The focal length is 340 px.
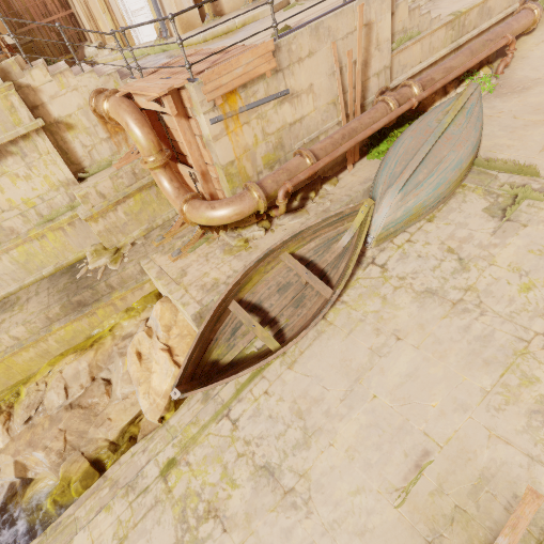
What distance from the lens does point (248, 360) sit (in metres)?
6.96

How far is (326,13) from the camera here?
7.56 m

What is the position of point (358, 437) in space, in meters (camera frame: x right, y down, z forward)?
(1.39, 2.70, 5.50)

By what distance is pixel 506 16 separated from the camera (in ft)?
38.5

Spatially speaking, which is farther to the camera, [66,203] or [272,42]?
[66,203]

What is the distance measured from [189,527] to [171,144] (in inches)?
319

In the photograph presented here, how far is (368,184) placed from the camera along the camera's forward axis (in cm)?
870

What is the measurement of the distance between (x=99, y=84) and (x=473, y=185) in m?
9.00

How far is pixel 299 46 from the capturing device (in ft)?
24.0

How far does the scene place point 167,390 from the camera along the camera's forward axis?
7205 millimetres

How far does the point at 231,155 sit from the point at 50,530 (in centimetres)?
875

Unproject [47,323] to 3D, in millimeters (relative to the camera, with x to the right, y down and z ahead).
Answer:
(-5655, 1298, 8160)

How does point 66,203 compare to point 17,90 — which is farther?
point 66,203

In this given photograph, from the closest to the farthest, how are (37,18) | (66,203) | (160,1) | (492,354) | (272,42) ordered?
(492,354), (272,42), (66,203), (160,1), (37,18)

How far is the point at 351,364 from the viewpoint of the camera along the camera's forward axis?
6.32 metres

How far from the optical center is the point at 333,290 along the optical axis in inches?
284

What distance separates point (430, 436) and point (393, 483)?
89 cm

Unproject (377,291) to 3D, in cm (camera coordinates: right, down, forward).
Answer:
(213, 41, 712)

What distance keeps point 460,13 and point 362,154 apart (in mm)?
4618

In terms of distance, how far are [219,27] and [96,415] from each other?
10.6 meters

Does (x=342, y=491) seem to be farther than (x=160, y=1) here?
No

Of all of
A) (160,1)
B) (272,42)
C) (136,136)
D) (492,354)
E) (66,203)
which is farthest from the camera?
(160,1)

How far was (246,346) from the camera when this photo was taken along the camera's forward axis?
7.26 m
